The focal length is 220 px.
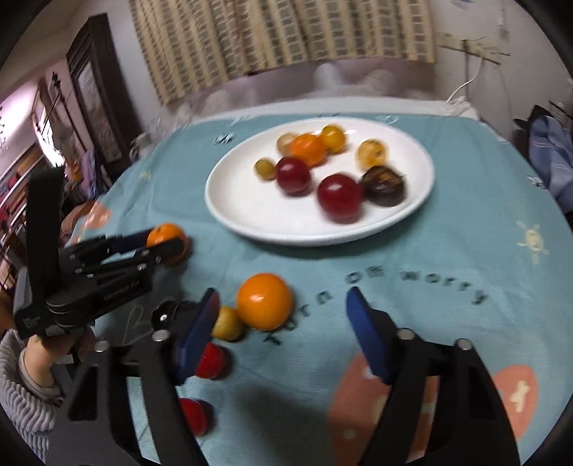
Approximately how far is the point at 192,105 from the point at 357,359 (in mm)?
1427

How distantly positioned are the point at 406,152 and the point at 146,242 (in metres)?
0.318

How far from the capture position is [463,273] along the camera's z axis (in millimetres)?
126

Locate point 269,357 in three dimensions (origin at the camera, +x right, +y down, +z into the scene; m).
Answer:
(-0.010, 0.082, 0.131)

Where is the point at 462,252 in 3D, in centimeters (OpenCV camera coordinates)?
(14.8, 1.5, 13.8)

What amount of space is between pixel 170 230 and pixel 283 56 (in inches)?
34.02

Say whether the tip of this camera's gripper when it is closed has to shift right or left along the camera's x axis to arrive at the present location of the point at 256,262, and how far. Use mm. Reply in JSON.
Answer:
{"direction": "left", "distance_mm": 25}

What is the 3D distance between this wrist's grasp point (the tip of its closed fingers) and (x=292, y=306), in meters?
0.030

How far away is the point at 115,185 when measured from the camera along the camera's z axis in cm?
41.8

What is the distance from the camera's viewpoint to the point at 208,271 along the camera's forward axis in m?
0.197

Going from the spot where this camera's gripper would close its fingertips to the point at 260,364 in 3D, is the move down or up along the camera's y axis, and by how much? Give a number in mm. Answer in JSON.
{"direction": "down", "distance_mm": 50}

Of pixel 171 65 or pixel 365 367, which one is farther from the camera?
pixel 171 65

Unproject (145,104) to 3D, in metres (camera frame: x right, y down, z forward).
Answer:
(-0.984, -0.919, 1.130)

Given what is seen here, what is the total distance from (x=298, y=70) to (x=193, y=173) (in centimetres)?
83.6

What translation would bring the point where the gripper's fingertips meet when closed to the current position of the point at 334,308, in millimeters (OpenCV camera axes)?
(34, 15, 16)

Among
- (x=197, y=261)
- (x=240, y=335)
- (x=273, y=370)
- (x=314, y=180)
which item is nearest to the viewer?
(x=273, y=370)

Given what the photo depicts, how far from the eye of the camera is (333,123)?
1.005 ft

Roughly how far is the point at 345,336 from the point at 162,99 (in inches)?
57.62

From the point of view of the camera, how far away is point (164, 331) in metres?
0.070

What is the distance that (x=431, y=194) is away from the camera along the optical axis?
0.630ft

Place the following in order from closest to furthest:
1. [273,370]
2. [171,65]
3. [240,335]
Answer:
[273,370] < [240,335] < [171,65]

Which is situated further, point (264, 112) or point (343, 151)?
point (264, 112)

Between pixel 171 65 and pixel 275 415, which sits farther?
pixel 171 65

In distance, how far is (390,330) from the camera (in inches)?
2.87

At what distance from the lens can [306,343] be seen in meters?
0.132

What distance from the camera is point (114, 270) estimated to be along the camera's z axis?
12.2cm

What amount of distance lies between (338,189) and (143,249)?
0.566ft
